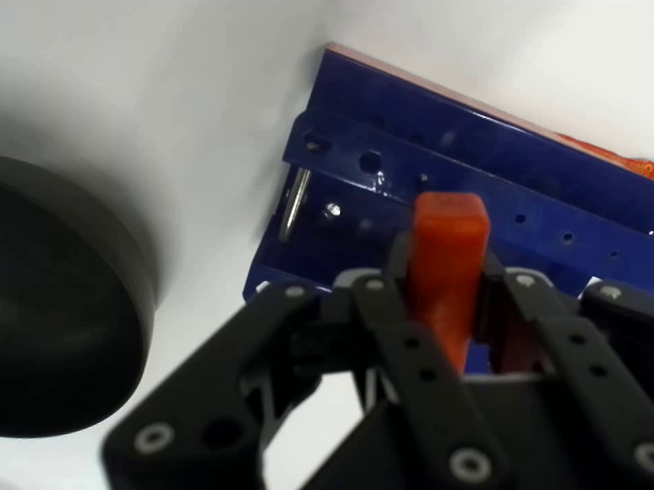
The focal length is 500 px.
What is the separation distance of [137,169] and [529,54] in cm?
25.2

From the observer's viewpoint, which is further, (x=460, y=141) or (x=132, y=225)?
(x=132, y=225)

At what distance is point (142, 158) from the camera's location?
33.3 cm

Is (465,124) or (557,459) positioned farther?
(465,124)

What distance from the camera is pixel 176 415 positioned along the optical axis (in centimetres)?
8.3

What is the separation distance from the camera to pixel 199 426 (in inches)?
3.17

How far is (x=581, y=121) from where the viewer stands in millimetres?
287

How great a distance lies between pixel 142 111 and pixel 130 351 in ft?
0.516

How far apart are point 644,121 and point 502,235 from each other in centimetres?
12.9

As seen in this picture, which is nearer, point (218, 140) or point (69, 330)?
point (218, 140)

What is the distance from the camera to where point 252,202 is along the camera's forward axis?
0.335 m

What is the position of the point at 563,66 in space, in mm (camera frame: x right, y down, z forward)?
(135, -102, 277)

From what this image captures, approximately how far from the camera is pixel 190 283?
14.41 inches

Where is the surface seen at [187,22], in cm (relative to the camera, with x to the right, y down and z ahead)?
(-8.0, -12.9, 29.6)

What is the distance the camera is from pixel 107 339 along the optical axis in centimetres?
36.6

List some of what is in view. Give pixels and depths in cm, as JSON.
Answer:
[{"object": "black bowl", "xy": [30, 300], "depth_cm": 36.9}, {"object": "wrench", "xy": [449, 234], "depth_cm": 13.5}, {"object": "blue rack", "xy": [507, 194], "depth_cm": 23.1}]

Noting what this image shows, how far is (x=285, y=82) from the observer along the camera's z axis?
0.302 metres

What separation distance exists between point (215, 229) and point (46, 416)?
0.542 ft
